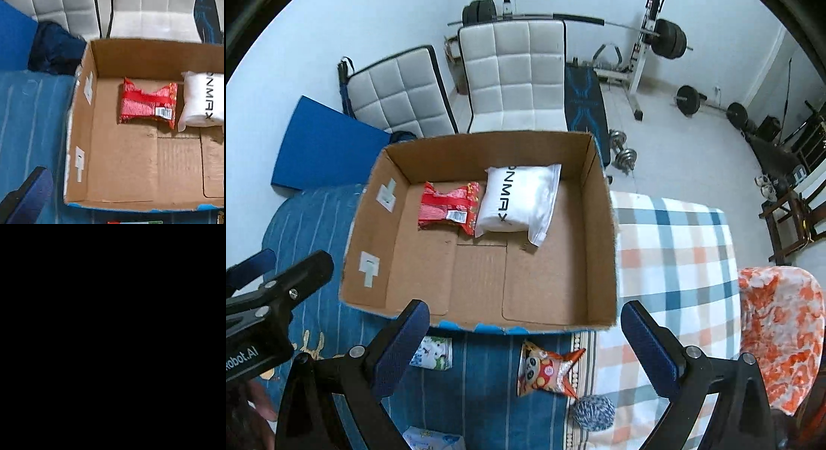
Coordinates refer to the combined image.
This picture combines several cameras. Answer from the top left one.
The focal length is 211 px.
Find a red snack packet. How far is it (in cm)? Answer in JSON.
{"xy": [147, 103], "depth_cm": 36.2}
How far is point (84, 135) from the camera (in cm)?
32.7
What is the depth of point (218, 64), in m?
0.371
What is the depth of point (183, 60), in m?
0.367
